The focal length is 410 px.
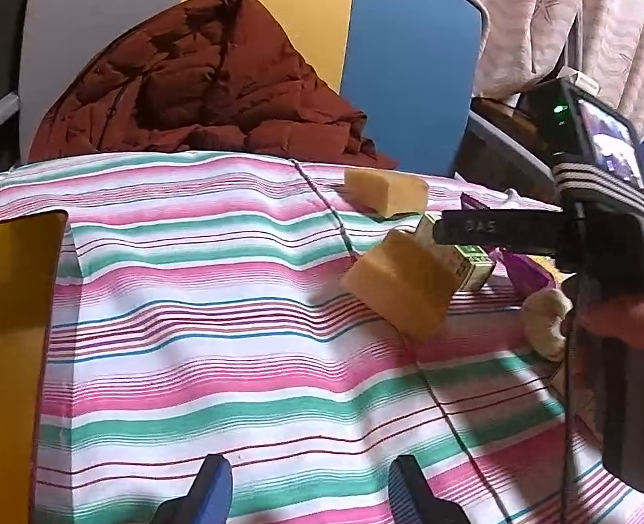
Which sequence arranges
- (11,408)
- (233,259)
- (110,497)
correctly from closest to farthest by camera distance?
(110,497), (11,408), (233,259)

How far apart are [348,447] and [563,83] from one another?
224 millimetres

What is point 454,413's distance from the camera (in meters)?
0.218

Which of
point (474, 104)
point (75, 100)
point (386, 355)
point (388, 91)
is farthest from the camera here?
point (474, 104)

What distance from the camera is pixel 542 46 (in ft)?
3.476

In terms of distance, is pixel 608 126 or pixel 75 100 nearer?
pixel 608 126

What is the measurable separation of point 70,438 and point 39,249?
0.462 feet

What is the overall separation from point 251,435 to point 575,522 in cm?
19.3

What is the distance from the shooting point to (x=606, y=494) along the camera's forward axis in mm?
185

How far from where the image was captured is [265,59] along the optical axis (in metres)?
0.737

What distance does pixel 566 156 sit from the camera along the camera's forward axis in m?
0.172

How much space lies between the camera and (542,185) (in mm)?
816

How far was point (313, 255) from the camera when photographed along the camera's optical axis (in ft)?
1.065

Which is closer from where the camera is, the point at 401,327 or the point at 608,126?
the point at 608,126

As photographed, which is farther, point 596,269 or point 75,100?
point 75,100

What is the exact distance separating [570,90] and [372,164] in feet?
2.114

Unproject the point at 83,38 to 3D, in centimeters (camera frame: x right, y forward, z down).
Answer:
(-50.8, 70.9, -53.6)

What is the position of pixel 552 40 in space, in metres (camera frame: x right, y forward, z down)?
(0.723, 1.039, -0.763)

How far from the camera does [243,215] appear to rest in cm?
34.4

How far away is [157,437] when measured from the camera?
0.172 meters

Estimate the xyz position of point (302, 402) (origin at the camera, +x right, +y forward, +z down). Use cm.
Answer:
(-1.0, 20.6, 7.3)

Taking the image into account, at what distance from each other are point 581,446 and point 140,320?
29.7cm

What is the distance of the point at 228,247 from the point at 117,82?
66.3cm
